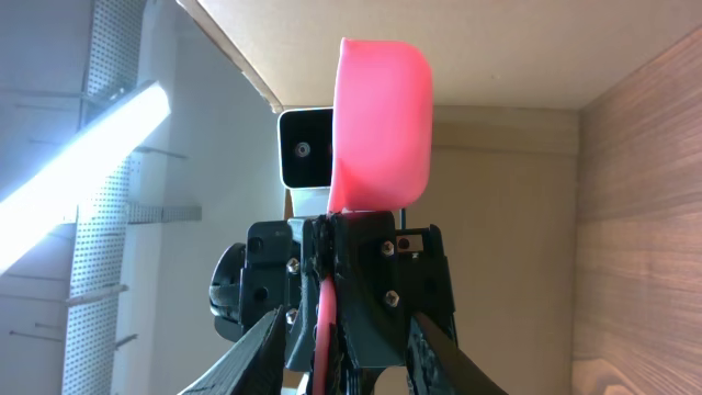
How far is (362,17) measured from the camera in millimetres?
553

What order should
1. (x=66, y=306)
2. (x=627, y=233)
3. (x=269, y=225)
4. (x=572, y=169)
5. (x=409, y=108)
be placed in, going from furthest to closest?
(x=66, y=306)
(x=572, y=169)
(x=627, y=233)
(x=269, y=225)
(x=409, y=108)

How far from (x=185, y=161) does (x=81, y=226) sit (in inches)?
27.38

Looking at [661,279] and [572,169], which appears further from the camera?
[572,169]

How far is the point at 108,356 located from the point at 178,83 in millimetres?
1662

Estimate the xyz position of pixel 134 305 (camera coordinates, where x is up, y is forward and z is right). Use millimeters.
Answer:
(-646, 2097, -1266)

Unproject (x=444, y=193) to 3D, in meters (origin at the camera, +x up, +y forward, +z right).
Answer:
(0.008, 0.895, 0.245)

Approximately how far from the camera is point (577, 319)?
2.674 ft

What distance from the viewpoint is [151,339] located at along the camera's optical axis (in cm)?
222.9

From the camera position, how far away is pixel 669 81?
57.4 centimetres

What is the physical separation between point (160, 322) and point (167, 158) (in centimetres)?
103.8

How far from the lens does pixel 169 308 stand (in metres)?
2.231

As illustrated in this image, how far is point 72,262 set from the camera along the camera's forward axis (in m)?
1.717

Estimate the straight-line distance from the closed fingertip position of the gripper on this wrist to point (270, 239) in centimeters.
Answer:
8.3

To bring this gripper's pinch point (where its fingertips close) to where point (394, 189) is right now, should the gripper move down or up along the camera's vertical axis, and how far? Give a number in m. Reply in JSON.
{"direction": "up", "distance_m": 0.037}

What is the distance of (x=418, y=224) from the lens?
35.40 inches

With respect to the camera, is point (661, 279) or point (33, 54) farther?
point (33, 54)

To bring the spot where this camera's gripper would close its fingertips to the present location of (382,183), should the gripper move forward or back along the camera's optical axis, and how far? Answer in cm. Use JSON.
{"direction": "forward", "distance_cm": 2.5}

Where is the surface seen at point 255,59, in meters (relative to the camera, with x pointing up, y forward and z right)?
(0.276, 0.713, -0.186)

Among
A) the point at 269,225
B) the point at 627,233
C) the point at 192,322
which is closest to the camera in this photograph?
the point at 269,225

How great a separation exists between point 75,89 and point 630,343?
222.0 cm

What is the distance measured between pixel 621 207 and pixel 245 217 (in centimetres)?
192.1

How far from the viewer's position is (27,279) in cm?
170.7

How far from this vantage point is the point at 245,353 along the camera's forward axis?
6.8 cm

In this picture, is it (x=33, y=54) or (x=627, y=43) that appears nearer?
(x=627, y=43)

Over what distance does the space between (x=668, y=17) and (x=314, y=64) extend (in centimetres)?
56.8

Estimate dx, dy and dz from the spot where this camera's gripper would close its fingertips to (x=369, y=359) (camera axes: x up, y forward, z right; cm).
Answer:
(-2.0, 2.5, 0.8)
